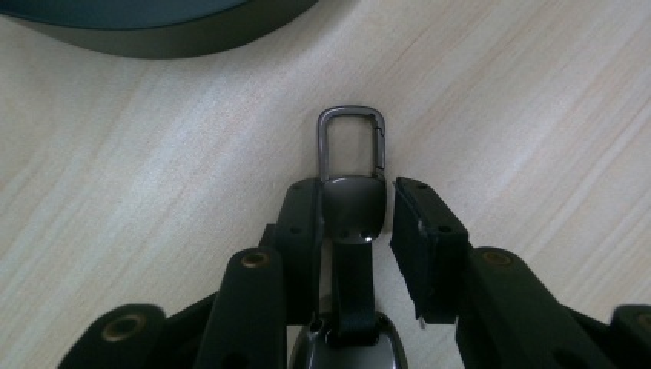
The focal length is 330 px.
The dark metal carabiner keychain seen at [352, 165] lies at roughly 4.3 inches from the camera.
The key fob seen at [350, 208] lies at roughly 3.5 inches from the camera.
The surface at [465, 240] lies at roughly 2.8 inches from the camera.
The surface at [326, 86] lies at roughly 4.2 inches from the camera.
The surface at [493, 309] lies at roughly 2.3 inches from the camera.
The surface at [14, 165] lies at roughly 3.9 inches from the camera.
